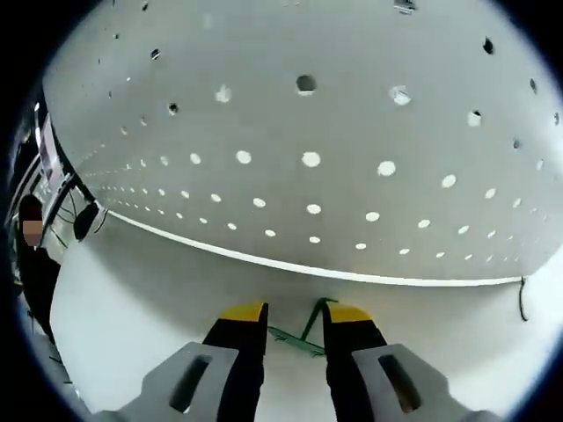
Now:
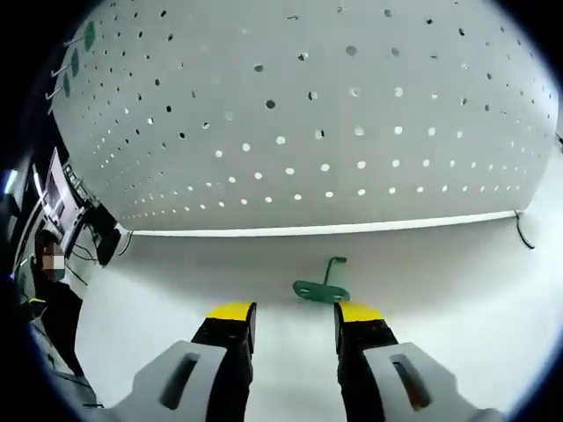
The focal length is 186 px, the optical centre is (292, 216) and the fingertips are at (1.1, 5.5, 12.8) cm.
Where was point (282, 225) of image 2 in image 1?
[268, 256]
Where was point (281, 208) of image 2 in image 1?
[272, 239]
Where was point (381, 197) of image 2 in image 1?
[383, 252]
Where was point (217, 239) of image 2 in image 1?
[193, 249]
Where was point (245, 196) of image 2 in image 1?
[235, 220]
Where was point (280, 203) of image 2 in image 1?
[272, 235]
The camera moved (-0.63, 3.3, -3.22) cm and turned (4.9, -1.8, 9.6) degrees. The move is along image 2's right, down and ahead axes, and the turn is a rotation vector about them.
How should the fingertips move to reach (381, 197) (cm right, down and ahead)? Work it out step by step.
Same point in image 1: (383, 252)
Lens distortion: small
Corrected for the turn = (383, 252) rotated by (-4.9, 1.8, -9.6) degrees = (398, 253)
Shift in y = 253 - 197 = 56 px
Pixels from centre = 253 - 216 = 37 px
Depth = (focal length * move down - pixels from centre * move ahead) / shift = (186 * 3.3 - 37 * (-3.22)) / 56 = (613.8 - (-119.14)) / 56 = 732.94 / 56 = 13.1 cm
Right of the camera: about 6.8 cm
Down from the camera: about -1.5 cm
Offset = (right, down, depth) - fingertips = (6.8, -1.5, 13.1) - (1.1, 5.5, 12.8) = (5.7, -7.0, 0.3) cm
Between the fingers? no
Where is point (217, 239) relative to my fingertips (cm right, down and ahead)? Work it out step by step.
Same point in image 1: (193, 249)
Lens distortion: too large to triangulate
Estimated depth: about 21.1 cm
Right of the camera: about -9.1 cm
Down from the camera: about 2.8 cm
Offset = (right, down, depth) - fingertips = (-9.1, 2.8, 21.1) - (1.1, 5.5, 12.8) = (-10.2, -2.7, 8.3) cm
Between the fingers? no
